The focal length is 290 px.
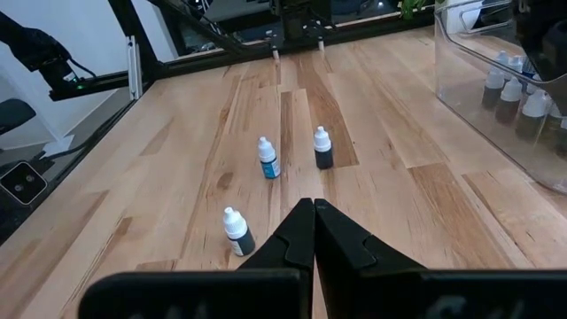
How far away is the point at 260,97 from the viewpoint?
1.678ft

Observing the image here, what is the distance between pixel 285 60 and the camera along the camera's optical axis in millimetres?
649

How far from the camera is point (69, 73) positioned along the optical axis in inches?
27.19

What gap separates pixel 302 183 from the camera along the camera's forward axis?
0.31m

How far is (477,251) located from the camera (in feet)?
0.70

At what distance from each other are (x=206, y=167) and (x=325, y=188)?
159 mm

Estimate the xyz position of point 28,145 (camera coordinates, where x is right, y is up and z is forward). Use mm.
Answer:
(-2203, 128, 2488)

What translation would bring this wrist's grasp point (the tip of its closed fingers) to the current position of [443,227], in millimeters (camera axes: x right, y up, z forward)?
(119, -35, 124)

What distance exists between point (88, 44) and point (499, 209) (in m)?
3.06

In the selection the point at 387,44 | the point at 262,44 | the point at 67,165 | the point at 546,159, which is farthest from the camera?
the point at 262,44

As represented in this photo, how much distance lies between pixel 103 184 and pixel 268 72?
1.240 feet

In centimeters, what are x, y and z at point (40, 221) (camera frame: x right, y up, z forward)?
(-28.8, -7.3, 34.1)

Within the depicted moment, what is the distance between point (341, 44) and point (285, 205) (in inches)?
19.96

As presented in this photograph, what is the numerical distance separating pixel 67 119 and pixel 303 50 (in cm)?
275.9

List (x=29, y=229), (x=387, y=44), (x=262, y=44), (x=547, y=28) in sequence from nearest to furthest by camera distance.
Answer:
(x=547, y=28), (x=29, y=229), (x=387, y=44), (x=262, y=44)

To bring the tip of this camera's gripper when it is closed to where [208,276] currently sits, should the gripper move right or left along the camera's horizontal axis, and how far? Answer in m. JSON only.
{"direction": "left", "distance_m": 0.020}

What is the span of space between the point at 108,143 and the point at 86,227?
207 millimetres

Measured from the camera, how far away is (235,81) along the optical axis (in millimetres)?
606

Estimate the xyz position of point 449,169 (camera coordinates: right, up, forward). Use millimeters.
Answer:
(164, -9, 284)

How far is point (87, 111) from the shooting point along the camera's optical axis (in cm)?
276.8

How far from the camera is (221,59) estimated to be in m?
0.70

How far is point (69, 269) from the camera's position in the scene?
27.3 centimetres

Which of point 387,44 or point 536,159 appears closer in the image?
point 536,159

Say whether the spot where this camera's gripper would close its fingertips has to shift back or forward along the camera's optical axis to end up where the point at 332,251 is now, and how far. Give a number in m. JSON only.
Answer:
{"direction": "back", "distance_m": 0.035}

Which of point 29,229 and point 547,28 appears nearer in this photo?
point 547,28

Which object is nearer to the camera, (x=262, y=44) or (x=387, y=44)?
(x=387, y=44)

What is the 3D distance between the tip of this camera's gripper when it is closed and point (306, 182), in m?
0.20
